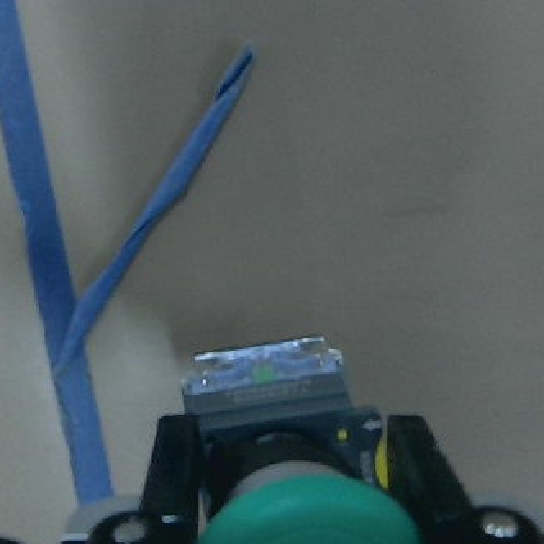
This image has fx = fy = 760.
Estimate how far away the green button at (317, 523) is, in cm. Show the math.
True span ≈ 3.1 cm
Endpoints: (208, 523), (413, 523)
Span in pixels = 413 − 208 = 205 px
Depth = focal length × true span / span in pixels = 760 × 3.1 / 205 = 11.5 cm
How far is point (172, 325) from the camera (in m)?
0.198
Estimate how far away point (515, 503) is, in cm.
20.6
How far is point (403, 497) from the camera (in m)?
0.132
